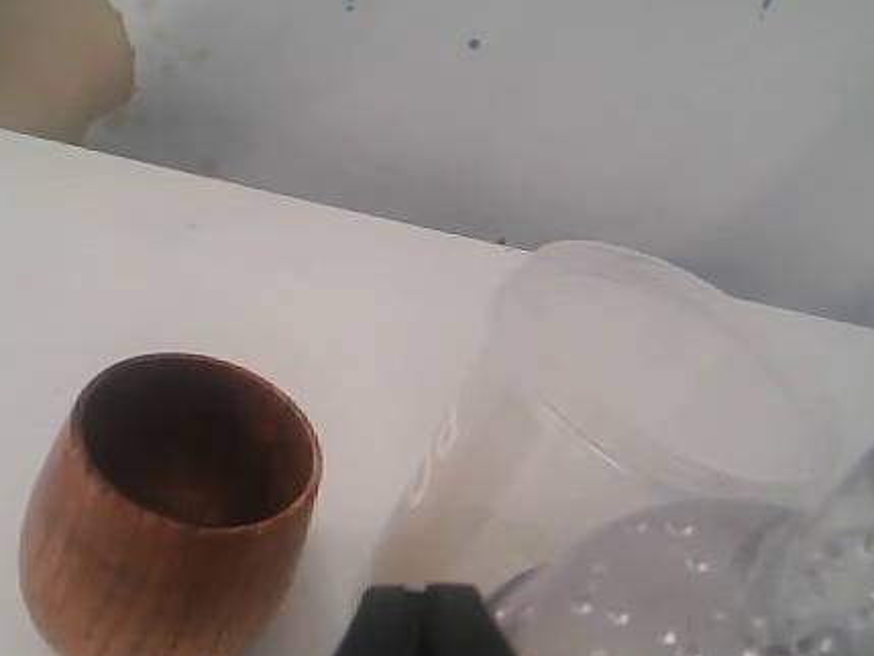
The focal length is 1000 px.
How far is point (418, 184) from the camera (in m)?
0.589
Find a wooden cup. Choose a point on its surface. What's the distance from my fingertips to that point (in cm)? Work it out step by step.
Where the fingertips would meet: at (420, 643), depth ≈ 12.0 cm
Wooden cup: at (192, 547), depth ≈ 24.1 cm
Ahead = object depth - fingertip depth = 24.1 - 12.0 = 12.1 cm
Right of the fingertips ≈ -5.3 cm
Down from the fingertips ≈ 0.9 cm
Distance = √(ahead² + right² + down²) = √(12.1² + (-5.3)² + 0.9²) = 13.2 cm
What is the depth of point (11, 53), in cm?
47.9
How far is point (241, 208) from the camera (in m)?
0.508
